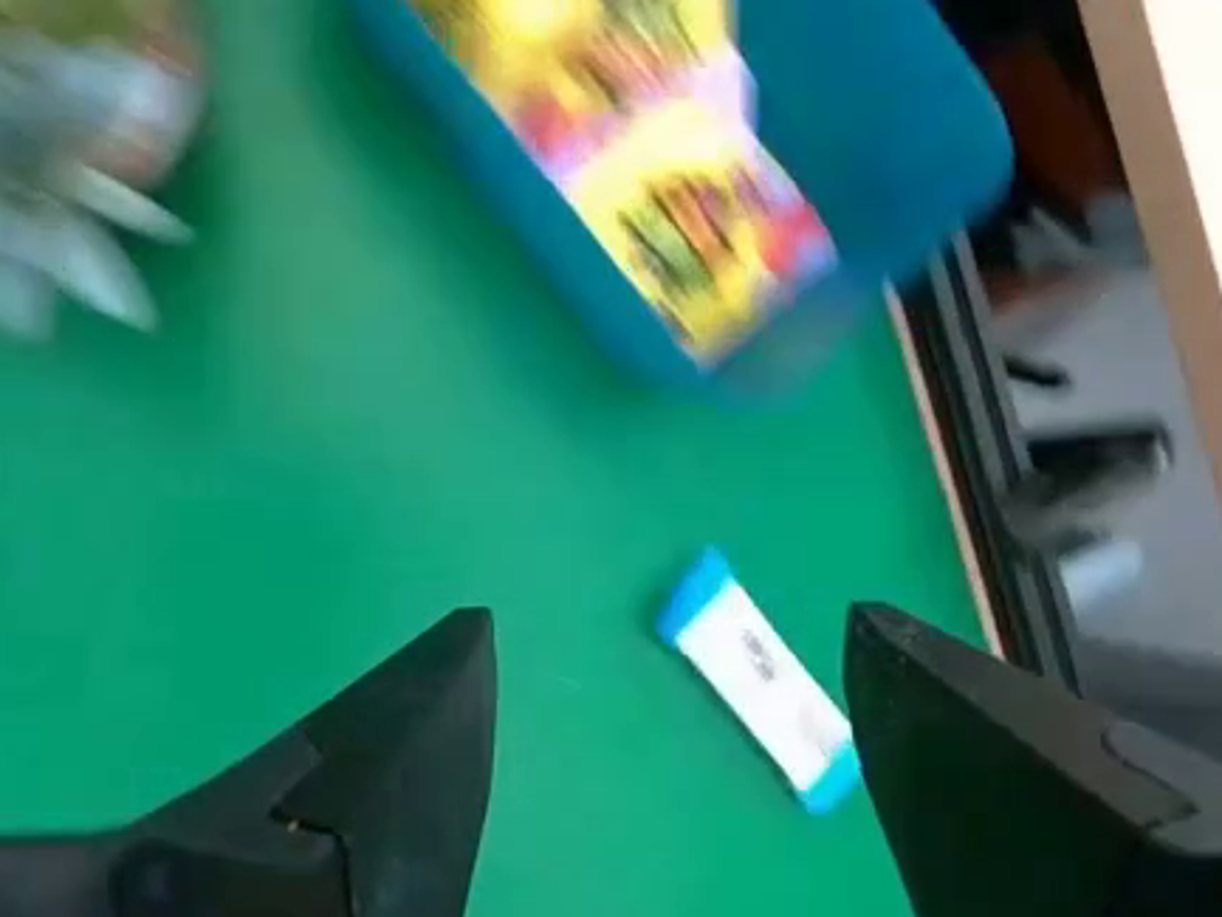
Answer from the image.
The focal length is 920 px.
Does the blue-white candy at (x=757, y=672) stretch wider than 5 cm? no
